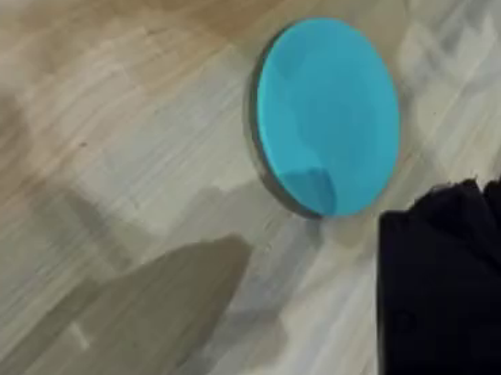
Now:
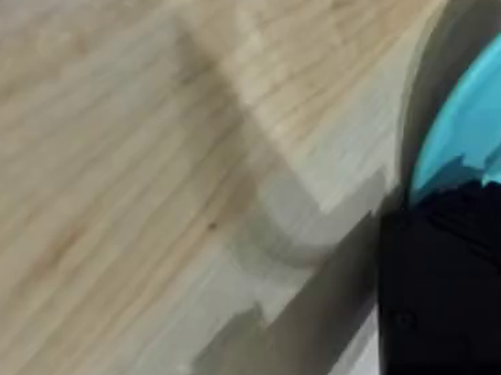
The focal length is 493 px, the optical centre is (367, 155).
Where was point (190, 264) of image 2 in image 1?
[71, 162]
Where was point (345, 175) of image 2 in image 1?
[195, 130]
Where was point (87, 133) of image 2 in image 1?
out of view
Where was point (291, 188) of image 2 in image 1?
[143, 132]
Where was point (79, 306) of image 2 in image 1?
[4, 169]
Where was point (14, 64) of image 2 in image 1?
out of view
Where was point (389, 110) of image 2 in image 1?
[229, 92]
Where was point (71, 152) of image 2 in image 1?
out of view
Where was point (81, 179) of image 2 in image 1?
out of view
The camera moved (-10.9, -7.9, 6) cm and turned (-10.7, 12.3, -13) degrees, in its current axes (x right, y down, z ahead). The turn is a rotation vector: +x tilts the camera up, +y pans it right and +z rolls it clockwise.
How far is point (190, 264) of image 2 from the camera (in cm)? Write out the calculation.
Same point in image 1: (71, 162)
Lens distortion: small
Without the rotation = (71, 162) rotated by (10.7, -12.3, 13) degrees = (-90, -33)
Shift in y = -33 - 264 = -297 px
Pixels from centre = -33 - 155 = -188 px
Depth = (focal length × move down - pixels from centre × move ahead) / shift = (493 × (-7.9) - (-188) × 6) / (-297) = (-3894.7 - (-1128)) / (-297) = -2766.7 / (-297) = 9.3 cm
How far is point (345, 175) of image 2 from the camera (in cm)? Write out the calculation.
Same point in image 1: (195, 130)
Lens distortion: small
Without the rotation = (195, 130) rotated by (10.7, -12.3, 13) degrees = (79, -29)
Shift in x = 79 - 345 = -266 px
Pixels from centre = 79 - 367 = -288 px
Depth = (focal length × move right - pixels from centre × move ahead) / shift = (493 × (-10.9) - (-288) × 6) / (-266) = (-5373.7 - (-1728)) / (-266) = -3645.7 / (-266) = 13.7 cm
